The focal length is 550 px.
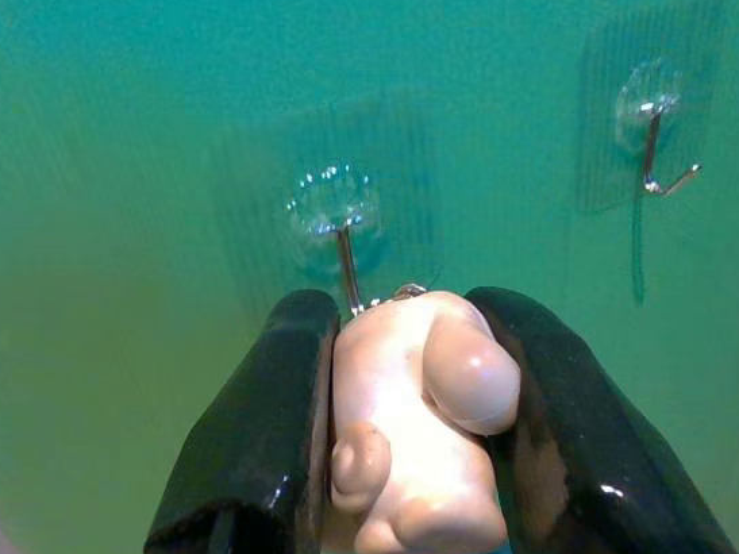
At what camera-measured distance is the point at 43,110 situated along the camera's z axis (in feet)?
0.324

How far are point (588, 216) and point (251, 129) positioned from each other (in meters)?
0.102

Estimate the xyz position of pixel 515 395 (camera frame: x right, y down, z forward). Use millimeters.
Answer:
(19, 15, 71)

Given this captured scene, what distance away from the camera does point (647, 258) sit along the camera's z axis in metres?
0.179

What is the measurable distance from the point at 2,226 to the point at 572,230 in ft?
0.466

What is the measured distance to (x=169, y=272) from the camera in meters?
0.121

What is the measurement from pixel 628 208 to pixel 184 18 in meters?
0.134

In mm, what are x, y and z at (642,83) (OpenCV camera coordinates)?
(75, -53, 150)

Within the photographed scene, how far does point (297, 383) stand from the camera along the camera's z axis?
2.71 inches

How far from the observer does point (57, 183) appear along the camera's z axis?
0.344 feet

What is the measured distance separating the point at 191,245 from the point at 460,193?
0.221ft

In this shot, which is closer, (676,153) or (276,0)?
(276,0)

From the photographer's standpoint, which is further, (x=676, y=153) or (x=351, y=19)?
(x=676, y=153)

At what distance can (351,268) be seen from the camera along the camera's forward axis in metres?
0.134

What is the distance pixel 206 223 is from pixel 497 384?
7.5cm

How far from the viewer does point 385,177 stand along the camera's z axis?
0.430 feet

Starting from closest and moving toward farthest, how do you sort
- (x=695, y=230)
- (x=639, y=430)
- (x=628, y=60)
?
(x=639, y=430) < (x=628, y=60) < (x=695, y=230)

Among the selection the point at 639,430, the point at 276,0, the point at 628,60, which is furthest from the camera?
the point at 628,60

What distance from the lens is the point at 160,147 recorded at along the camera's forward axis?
4.28 inches

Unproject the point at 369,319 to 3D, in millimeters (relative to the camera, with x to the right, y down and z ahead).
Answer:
(0, 7, 88)

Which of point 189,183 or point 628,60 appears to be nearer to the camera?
point 189,183

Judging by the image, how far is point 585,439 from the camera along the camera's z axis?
0.199 ft

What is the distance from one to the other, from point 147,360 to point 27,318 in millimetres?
26
